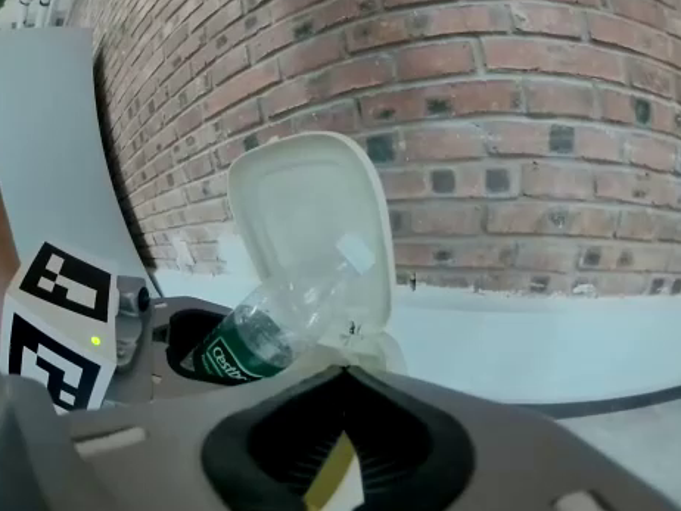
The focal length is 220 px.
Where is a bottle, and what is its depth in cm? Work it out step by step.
Pixel: (288, 314)
Edge pixels: (259, 286), (311, 347)
Apparent size = sqrt((311 - 259)^2 + (347 - 286)^2) = 80 px
Real size ≈ 5.7 cm
Depth = focal length * real size / apparent size = 220 * 5.7 / 80 = 15.7 cm
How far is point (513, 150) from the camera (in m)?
0.253
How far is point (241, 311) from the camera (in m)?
0.151
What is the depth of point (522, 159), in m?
0.253
